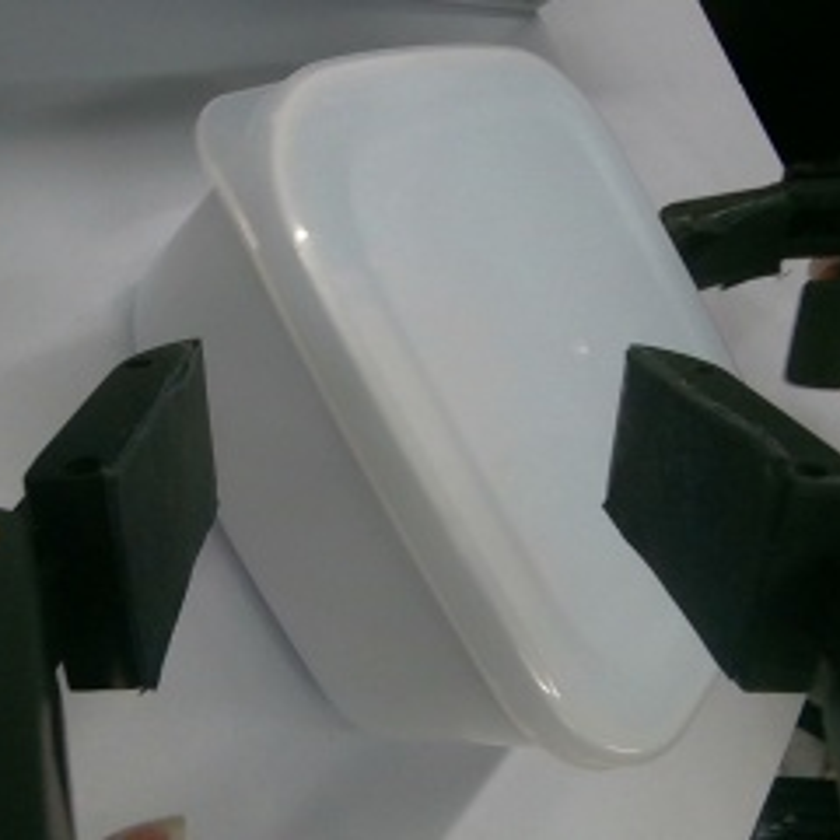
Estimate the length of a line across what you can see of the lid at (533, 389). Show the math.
Physical size ≈ 12.4 cm
Endpoints: (357, 57), (698, 701)
Size in the image = √((698 - 357)² + (701 - 57)²) = 729 px
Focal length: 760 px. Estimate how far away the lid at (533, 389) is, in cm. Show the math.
Distance = focal length × physical size / size in the image = 760 × 12.4 / 729 = 12.9 cm
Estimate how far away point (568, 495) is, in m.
0.13
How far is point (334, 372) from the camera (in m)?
0.11
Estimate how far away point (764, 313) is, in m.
0.39
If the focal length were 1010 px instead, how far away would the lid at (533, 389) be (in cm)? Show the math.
Distance = focal length × physical size / size in the image = 1010 × 12.4 / 729 = 17.2 cm
